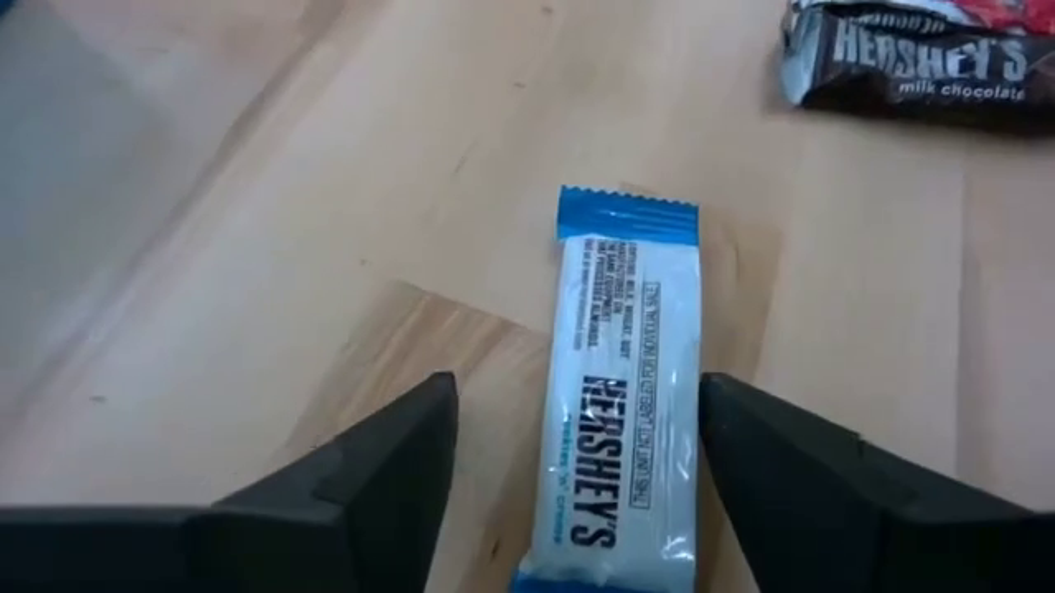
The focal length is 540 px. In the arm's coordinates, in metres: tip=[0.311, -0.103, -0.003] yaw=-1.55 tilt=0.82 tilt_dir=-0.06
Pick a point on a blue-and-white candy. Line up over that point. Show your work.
Blue-and-white candy: pixel (623, 396)
Spot straight below the gripper: (581, 394)
Offset right in the picture ≈ 0.008 m
Offset up in the picture ≈ -0.002 m
Picture right, in the arm's axes = (cos(yaw), sin(yaw)) = (cos(-1.55), sin(-1.55)) = (0.021, -1.000)
Picture up, in the arm's axes = (-sin(yaw), cos(yaw)) = (1.000, 0.021)
Move = offset right × picture right + offset up × picture up = 0.008 × (0.021, -1.000) + (-0.002) × (1.000, 0.021) = (-0.002, -0.008) m
Goal = tip + move = (0.311, -0.103) + (-0.002, -0.008) = (0.309, -0.111) m
Length of the move = √((-0.002)² + (-0.008)²) = 0.008 m
Already lined up (within 0.02 m)? 0.008 < 0.02, so yes
